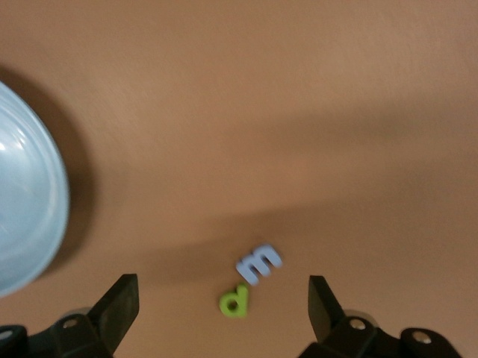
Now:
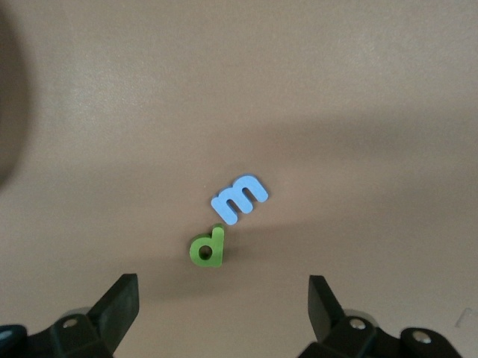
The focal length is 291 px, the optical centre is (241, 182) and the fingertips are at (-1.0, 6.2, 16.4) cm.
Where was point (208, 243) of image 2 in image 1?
[234, 297]
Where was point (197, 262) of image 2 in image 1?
[225, 312]
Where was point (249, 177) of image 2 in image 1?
[265, 247]
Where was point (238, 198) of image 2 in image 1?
[258, 264]
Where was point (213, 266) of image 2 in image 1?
[239, 316]
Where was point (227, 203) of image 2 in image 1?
[249, 268]
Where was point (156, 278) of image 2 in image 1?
[190, 325]
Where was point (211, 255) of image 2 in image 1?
[237, 307]
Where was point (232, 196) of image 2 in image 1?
[253, 262]
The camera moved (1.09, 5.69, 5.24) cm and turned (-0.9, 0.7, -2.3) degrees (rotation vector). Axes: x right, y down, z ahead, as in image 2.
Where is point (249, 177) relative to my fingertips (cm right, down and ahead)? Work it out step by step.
Same point in image 1: (265, 247)
Lens distortion: small
Without the rotation = (265, 247) rotated by (0.9, -0.7, 2.3) degrees = (259, 243)
Disparity in y = 243 - 177 = 66 px
Pixels from centre = 243 - 182 = 61 px
Depth = (focal length × move down - pixels from centre × move ahead) / disparity = (291 × 5.69 - 61 × 5.24) / 66 = (1655.79 - 319.64) / 66 = 1336.15 / 66 = 20.2 cm
Right of the camera = (x - centre x) × depth / focal length = (249 - 241) × 20.2 / 291 = 0.6 cm
Down from the camera = (y - centre y) × depth / focal length = (177 - 182) × 20.2 / 291 = -0.3 cm
From the fingertips = (right, down, depth) - fingertips = (0.6, -0.3, 20.2) - (-1.0, 6.2, 16.4) = (1.6, -6.5, 3.8) cm
Between the fingers? no
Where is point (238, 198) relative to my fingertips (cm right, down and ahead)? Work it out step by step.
Same point in image 1: (258, 264)
Lens distortion: small
Without the rotation = (258, 264) rotated by (0.9, -0.7, 2.3) degrees = (251, 260)
Disparity in y = 260 - 198 = 62 px
Pixels from centre = 260 - 182 = 78 px
Depth = (focal length × move down - pixels from centre × move ahead) / disparity = (291 × 5.69 - 78 × 5.24) / 62 = (1655.79 - 408.72) / 62 = 1247.07 / 62 = 20.1 cm
Right of the camera = (x - centre x) × depth / focal length = (238 - 241) × 20.1 / 291 = -0.2 cm
Down from the camera = (y - centre y) × depth / focal length = (198 - 182) × 20.1 / 291 = 1.1 cm
From the fingertips = (right, down, depth) - fingertips = (-0.2, 1.1, 20.1) - (-1.0, 6.2, 16.4) = (0.8, -5.1, 3.7) cm
Between the fingers? no
